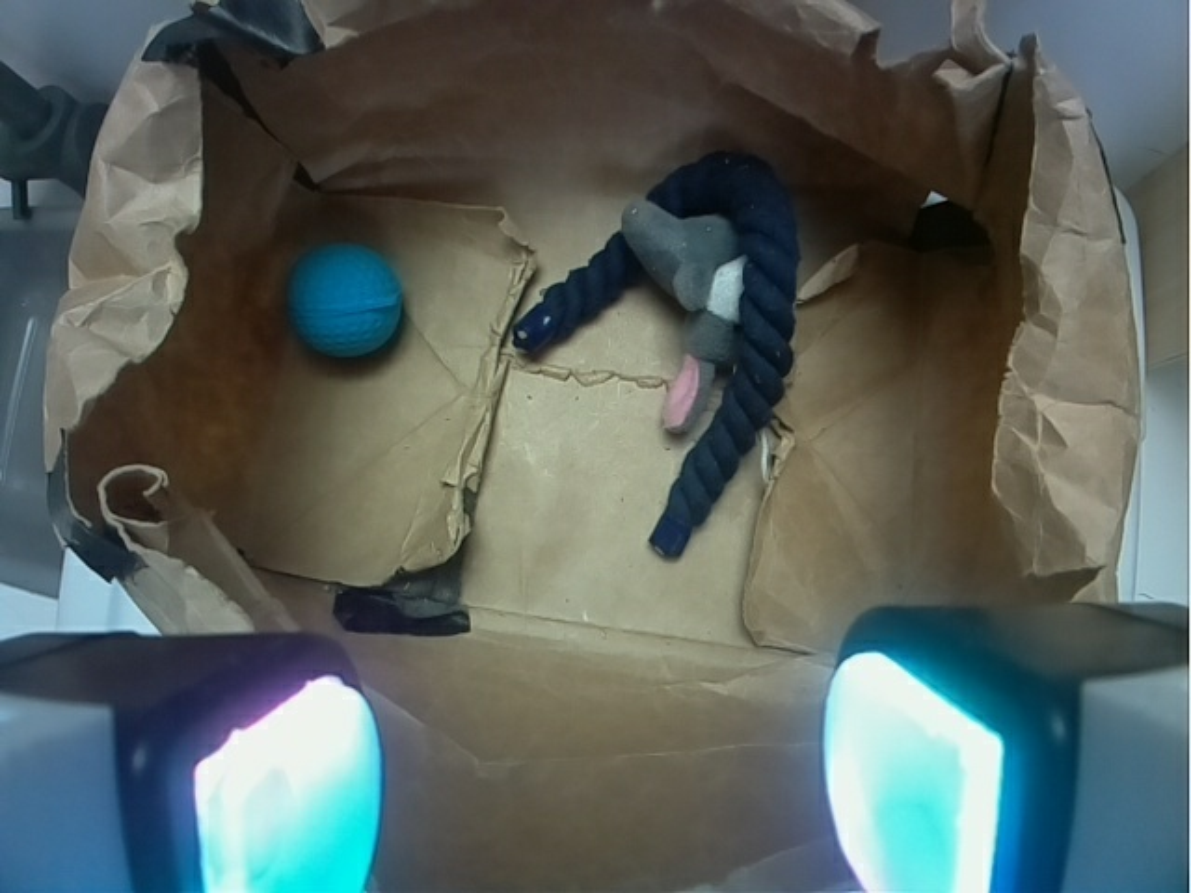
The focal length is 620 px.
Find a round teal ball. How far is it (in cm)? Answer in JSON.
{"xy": [345, 298], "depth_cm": 20.7}
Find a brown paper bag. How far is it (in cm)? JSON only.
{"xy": [615, 557], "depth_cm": 22.6}
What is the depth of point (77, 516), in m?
0.108
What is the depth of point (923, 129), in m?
0.146
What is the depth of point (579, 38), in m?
0.184
